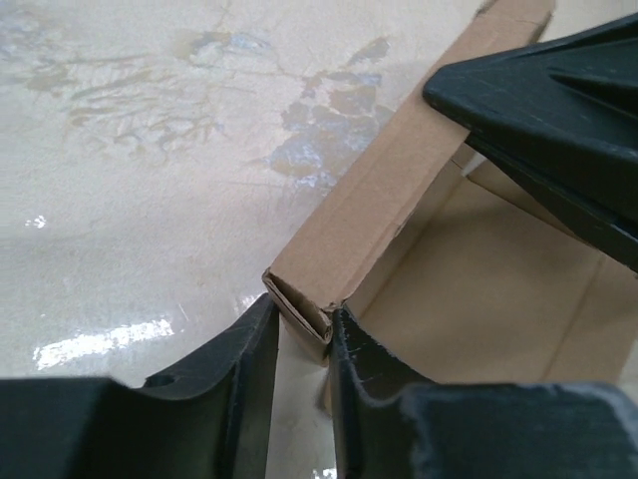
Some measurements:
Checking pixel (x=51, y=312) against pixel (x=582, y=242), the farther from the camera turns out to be pixel (x=582, y=242).
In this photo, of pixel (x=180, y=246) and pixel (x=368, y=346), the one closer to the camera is pixel (x=368, y=346).
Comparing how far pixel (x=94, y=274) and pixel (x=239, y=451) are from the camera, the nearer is pixel (x=239, y=451).
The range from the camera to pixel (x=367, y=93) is 8.9 in.
